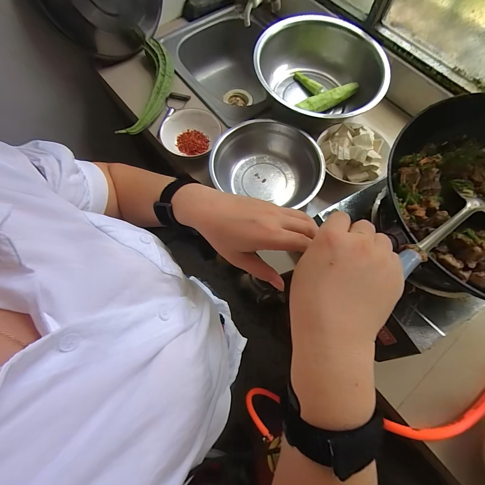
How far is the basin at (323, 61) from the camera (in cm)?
65.9
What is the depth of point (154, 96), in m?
0.64
